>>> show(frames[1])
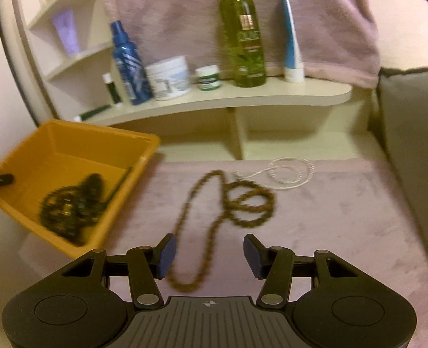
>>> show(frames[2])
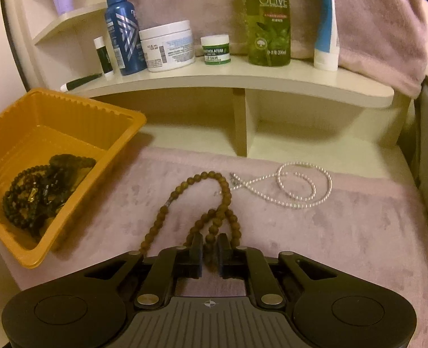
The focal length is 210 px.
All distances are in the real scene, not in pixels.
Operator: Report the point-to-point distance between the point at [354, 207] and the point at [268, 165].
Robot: Around 10.4 cm.
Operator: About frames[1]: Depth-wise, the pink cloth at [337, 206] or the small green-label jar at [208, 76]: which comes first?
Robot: The pink cloth.
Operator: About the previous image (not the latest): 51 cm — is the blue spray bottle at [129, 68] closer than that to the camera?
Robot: Yes.
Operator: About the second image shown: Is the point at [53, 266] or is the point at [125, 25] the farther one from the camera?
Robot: The point at [125, 25].
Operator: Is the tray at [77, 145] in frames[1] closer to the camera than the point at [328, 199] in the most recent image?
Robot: No.
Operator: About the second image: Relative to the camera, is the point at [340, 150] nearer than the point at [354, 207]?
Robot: No.
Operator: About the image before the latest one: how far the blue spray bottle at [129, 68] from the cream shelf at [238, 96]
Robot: Around 18.1 cm.
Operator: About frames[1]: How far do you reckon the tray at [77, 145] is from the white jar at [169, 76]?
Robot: Around 22.1 cm.
